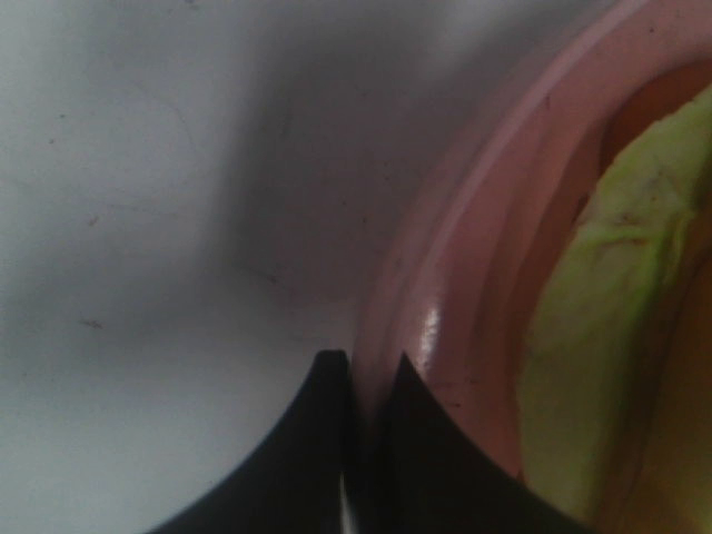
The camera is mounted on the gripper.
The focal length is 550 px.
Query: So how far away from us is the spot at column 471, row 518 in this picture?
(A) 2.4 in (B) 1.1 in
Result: (A)
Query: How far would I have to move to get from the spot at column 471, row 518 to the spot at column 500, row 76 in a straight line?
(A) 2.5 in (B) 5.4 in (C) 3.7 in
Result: (B)
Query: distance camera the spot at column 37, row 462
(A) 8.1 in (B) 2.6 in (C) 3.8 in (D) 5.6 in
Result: (D)
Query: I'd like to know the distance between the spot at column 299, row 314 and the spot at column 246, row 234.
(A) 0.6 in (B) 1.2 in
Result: (B)
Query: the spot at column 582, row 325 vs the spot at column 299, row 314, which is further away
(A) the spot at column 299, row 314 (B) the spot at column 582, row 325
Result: (A)
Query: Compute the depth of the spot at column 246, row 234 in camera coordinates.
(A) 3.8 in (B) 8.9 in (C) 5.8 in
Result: (C)
